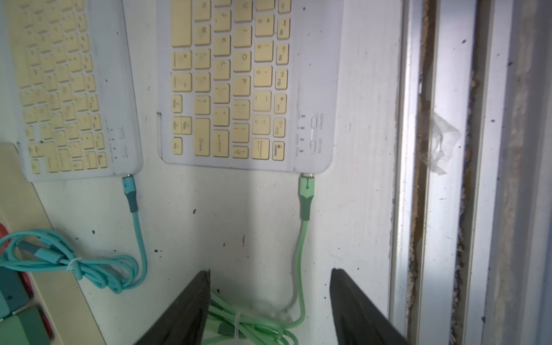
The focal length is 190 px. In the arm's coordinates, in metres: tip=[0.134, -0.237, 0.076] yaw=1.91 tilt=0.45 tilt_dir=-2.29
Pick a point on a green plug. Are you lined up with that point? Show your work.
Green plug: pixel (306, 191)
Spot straight below the gripper: (291, 228)
Gap right in the picture: about 0.012 m
Gap up in the picture: about 0.031 m
Picture right, in the arm's axes = (cos(yaw), sin(yaw)) = (cos(1.91), sin(1.91)) = (-0.333, 0.943)
Picture up, in the arm's axes = (-sin(yaw), cos(yaw)) = (-0.943, -0.333)
Move = gap right * picture right + gap up * picture up = 0.012 * (-0.333, 0.943) + 0.031 * (-0.943, -0.333) = (-0.033, 0.001) m
New position = tip + move = (0.134, -0.237) + (-0.033, 0.001) = (0.101, -0.236) m
Length of the move = sqrt((-0.033)^2 + 0.001^2) = 0.033 m
Lined up (within 0.02 m)? 0.033 >= 0.02, so no
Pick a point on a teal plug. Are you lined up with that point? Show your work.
Teal plug: pixel (130, 191)
Spot straight below the gripper: (291, 228)
Gap right in the picture: about -0.152 m
Gap up in the picture: about 0.026 m
Picture right, in the arm's axes = (cos(yaw), sin(yaw)) = (cos(1.91), sin(1.91)) = (-0.333, 0.943)
Picture up, in the arm's axes = (-sin(yaw), cos(yaw)) = (-0.943, -0.333)
Move = gap right * picture right + gap up * picture up = -0.152 * (-0.333, 0.943) + 0.026 * (-0.943, -0.333) = (0.026, -0.152) m
New position = tip + move = (0.134, -0.237) + (0.026, -0.152) = (0.160, -0.389) m
Length of the move = sqrt(0.026^2 + (-0.152)^2) = 0.154 m
Lined up (within 0.02 m)? 0.154 >= 0.02, so no
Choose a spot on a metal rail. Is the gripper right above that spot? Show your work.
Metal rail: pixel (448, 179)
Spot straight below the gripper: (291, 228)
Gap right in the picture: about 0.109 m
Gap up in the picture: about 0.040 m
Picture right, in the arm's axes = (cos(yaw), sin(yaw)) = (cos(1.91), sin(1.91)) = (-0.333, 0.943)
Picture up, in the arm's axes = (-sin(yaw), cos(yaw)) = (-0.943, -0.333)
Move = gap right * picture right + gap up * picture up = 0.109 * (-0.333, 0.943) + 0.040 * (-0.943, -0.333) = (-0.074, 0.089) m
New position = tip + move = (0.134, -0.237) + (-0.074, 0.089) = (0.060, -0.148) m
Length of the move = sqrt((-0.074)^2 + 0.089^2) = 0.116 m
Lined up (within 0.02 m)? 0.116 >= 0.02, so no
